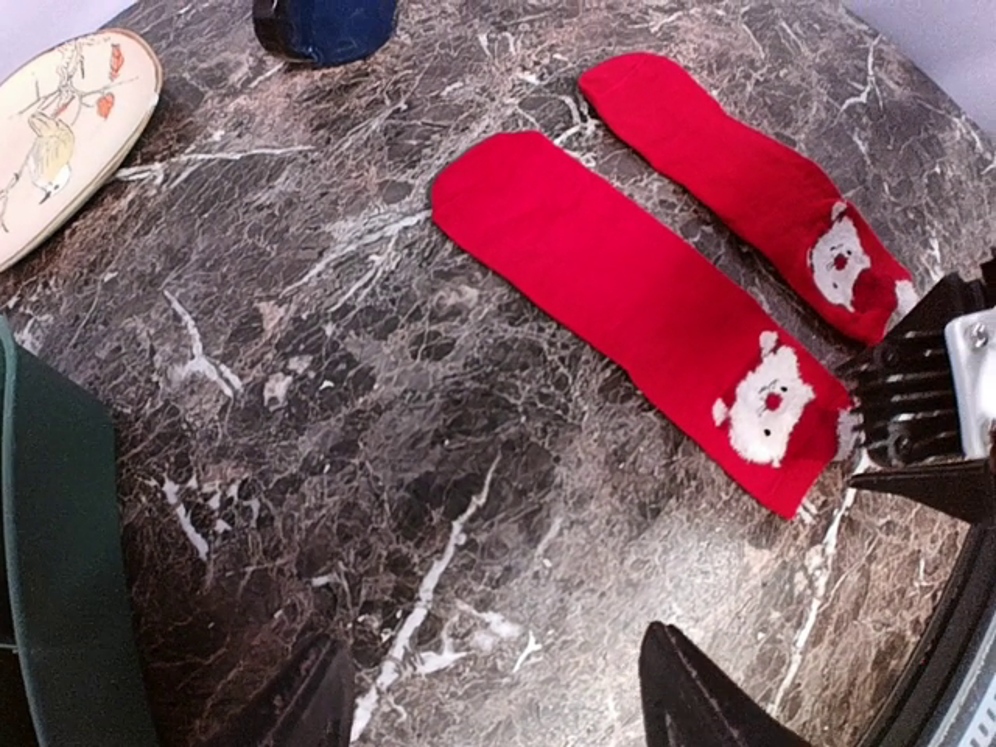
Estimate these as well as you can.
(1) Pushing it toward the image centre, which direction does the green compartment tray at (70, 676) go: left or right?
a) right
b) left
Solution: a)
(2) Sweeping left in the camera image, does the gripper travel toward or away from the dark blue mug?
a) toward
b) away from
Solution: a)
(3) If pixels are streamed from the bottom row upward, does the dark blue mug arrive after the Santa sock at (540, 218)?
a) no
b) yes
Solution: b)
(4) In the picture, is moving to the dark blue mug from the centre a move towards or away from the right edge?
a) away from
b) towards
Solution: a)
